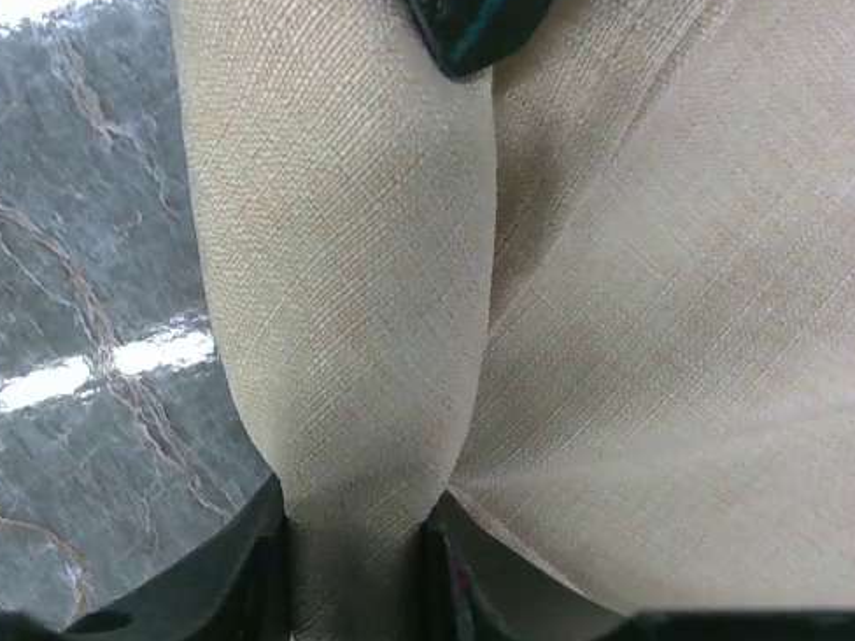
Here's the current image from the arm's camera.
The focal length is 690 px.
Operator check: the beige cloth napkin @ (598, 288) left or right of TCP? Reply in plain English.
It's right for the beige cloth napkin @ (598, 288).
Camera distance of the beige cloth napkin @ (598, 288)? I need it in millimetres. Reply in plain English.
Roughly 139 millimetres.
